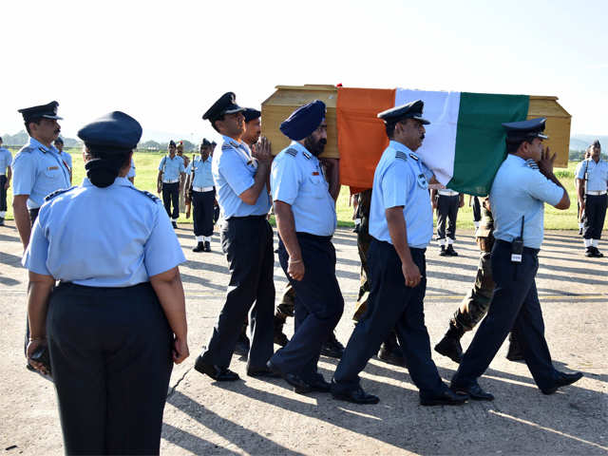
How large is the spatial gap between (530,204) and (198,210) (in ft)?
25.2

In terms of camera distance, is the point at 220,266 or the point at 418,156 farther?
the point at 220,266

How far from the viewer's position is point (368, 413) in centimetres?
400

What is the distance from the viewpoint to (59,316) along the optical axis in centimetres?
232

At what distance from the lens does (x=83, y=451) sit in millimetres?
2355

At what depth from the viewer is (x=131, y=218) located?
7.81 feet

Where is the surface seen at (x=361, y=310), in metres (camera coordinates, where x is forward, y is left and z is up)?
(5.20, -0.49, -0.70)

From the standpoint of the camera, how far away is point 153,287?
8.13 feet

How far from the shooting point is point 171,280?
2.49 meters

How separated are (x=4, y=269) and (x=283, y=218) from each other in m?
6.47

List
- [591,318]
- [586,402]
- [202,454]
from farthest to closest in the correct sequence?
[591,318]
[586,402]
[202,454]

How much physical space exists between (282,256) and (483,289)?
1.63 meters

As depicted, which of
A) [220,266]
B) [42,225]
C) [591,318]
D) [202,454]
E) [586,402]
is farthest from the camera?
[220,266]

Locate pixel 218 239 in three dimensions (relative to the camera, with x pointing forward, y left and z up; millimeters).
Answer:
(12344, 1750, -242)

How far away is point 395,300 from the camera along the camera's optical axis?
3990 mm

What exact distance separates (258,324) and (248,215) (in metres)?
0.89

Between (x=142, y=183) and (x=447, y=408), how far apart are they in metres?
28.6

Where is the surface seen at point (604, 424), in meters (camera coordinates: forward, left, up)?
(3.82, -1.89, -1.24)

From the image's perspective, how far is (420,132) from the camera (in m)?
4.12

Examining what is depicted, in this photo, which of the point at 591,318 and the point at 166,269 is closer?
the point at 166,269

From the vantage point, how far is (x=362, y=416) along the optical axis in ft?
13.0

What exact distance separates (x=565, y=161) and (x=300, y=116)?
6.71 ft

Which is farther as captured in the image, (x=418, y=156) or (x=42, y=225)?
(x=418, y=156)
